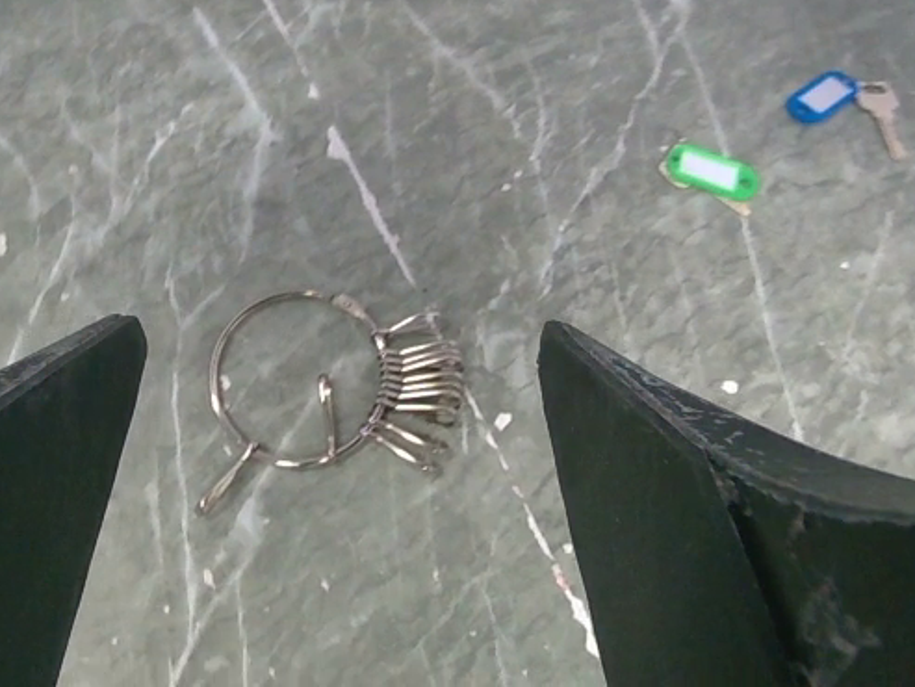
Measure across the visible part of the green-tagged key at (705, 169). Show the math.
Real size ≈ 5.1 cm
Endpoints: (666, 157), (758, 187)
Size in the image = sqrt((758 - 666)^2 + (187 - 157)^2) = 97 px
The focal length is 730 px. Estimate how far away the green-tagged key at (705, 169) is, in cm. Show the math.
Distance from the camera = focal length * real size / size in the image = 730 * 5.1 / 97 = 38.4 cm
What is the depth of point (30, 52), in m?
0.402
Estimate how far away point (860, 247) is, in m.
0.378
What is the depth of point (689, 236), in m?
0.376
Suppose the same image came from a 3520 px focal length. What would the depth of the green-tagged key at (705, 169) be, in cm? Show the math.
Distance from the camera = focal length * real size / size in the image = 3520 * 5.1 / 97 = 185.1 cm
